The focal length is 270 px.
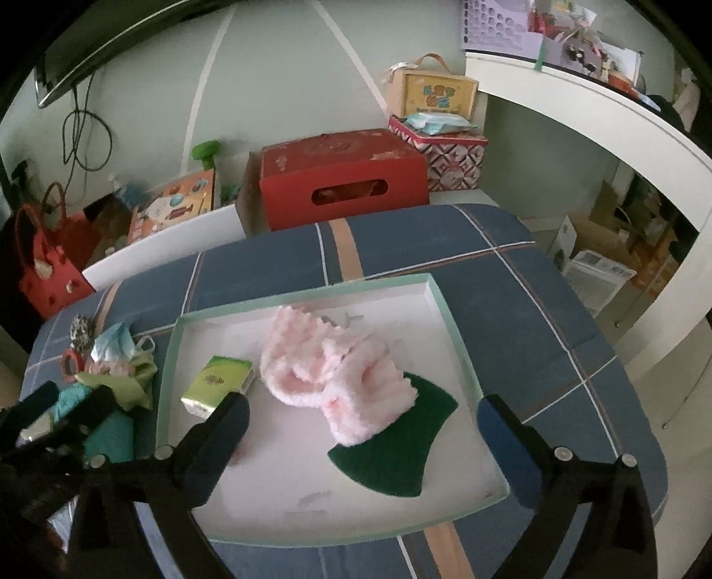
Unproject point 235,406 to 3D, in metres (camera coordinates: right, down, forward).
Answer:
(-0.047, 0.035, 0.092)

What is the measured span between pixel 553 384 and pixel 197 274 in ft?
1.570

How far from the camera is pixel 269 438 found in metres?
0.216

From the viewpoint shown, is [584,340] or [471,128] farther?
[471,128]

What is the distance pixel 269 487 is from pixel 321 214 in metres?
0.450

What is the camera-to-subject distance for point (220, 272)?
0.353 metres

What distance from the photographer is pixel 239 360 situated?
236 millimetres

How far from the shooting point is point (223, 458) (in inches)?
3.08

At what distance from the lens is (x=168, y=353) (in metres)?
0.237

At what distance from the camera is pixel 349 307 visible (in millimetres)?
294

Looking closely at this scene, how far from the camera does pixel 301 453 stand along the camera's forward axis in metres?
0.208

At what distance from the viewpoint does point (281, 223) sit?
47.9cm

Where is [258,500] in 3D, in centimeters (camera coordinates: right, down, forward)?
(-8.7, 15.9, 18.1)

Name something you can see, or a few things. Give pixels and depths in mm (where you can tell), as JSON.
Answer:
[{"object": "fluffy pink cloth", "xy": [329, 364], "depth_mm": 208}, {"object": "white shelf", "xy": [624, 120]}, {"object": "green tissue packet", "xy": [218, 382], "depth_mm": 211}]

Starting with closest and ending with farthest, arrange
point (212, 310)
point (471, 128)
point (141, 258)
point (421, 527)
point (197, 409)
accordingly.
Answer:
point (421, 527)
point (197, 409)
point (212, 310)
point (141, 258)
point (471, 128)

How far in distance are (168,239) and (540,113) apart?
74.2cm

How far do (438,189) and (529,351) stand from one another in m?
0.494

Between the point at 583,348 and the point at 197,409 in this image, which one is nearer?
the point at 197,409
